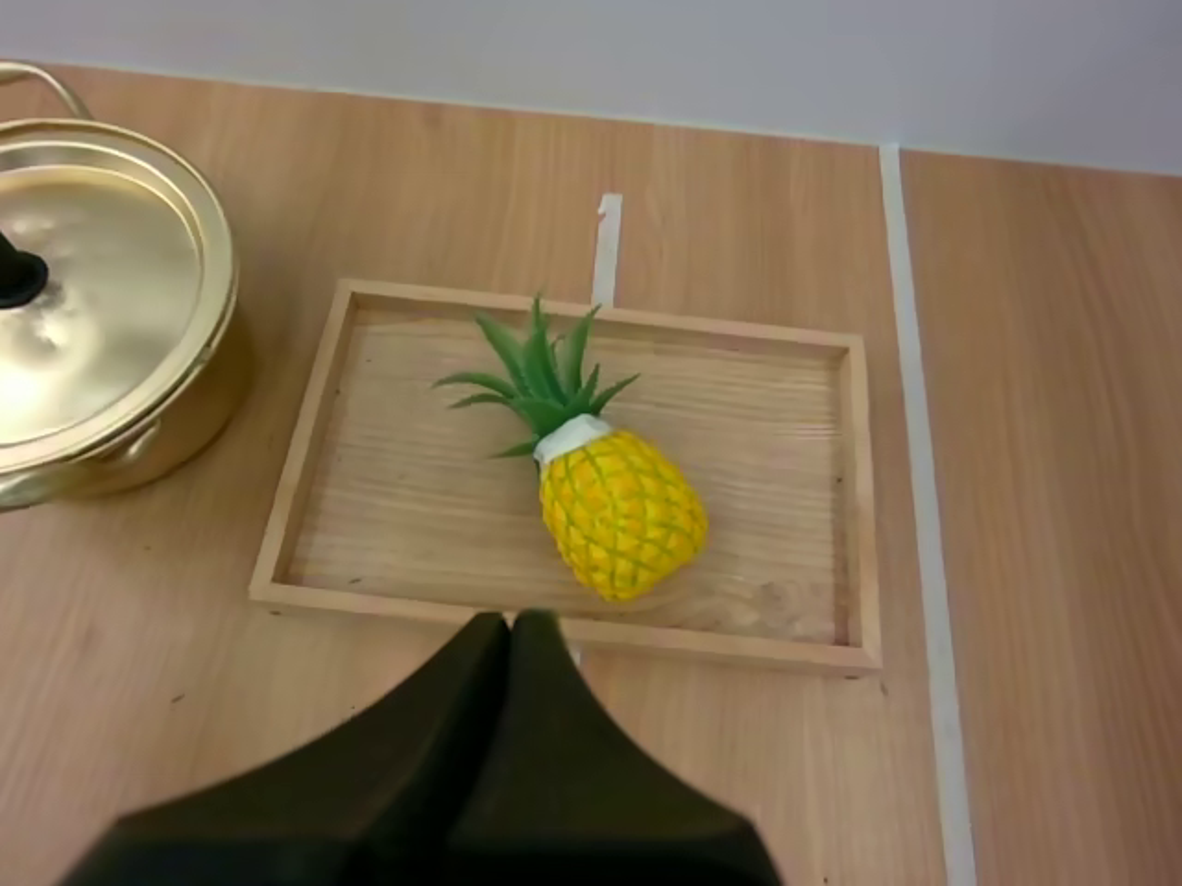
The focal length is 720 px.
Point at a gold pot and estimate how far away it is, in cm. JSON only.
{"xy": [93, 314], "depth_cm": 28.2}
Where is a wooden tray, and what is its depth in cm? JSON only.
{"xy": [390, 519], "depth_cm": 32.1}
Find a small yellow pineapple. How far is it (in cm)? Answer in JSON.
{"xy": [601, 488], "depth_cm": 27.2}
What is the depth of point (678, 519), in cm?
27.2
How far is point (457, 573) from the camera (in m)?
0.313
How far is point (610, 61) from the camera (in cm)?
39.6
